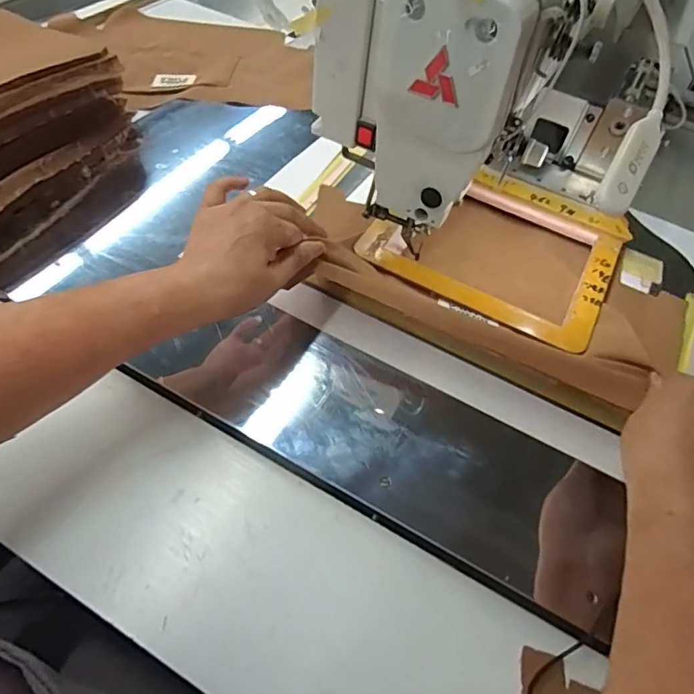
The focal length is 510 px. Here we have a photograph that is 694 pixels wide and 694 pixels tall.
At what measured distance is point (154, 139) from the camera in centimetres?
68.5

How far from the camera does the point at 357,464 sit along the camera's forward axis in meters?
0.394

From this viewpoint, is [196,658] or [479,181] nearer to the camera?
[196,658]

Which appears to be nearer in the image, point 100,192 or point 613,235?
point 613,235

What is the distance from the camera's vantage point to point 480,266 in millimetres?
546

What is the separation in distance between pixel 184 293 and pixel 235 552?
18.9 cm

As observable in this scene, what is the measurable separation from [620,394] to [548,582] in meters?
0.163

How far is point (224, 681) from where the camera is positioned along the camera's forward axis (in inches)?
12.72

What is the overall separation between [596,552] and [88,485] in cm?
40.6

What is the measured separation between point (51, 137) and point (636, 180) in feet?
1.826

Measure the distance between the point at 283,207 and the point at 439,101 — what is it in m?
0.140

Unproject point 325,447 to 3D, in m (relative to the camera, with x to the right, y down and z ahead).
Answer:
(-0.017, 0.079, 0.401)

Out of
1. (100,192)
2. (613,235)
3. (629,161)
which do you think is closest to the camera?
(629,161)

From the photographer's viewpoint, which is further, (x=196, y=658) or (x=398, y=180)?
(x=398, y=180)

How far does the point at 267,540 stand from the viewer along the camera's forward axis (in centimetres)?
37.6

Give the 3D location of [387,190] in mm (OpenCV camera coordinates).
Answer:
(36, -138, 451)

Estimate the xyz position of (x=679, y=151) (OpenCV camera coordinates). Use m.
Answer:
(0.453, -0.266, 0.697)

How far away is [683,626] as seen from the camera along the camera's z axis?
258 millimetres

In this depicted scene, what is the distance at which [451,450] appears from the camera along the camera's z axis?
0.413 meters

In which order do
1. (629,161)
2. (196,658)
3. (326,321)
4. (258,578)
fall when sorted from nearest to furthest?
(196,658) → (258,578) → (629,161) → (326,321)

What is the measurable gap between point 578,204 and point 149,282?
456 millimetres

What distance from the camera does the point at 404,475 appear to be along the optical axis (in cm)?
39.9

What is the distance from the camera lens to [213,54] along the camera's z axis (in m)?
0.818
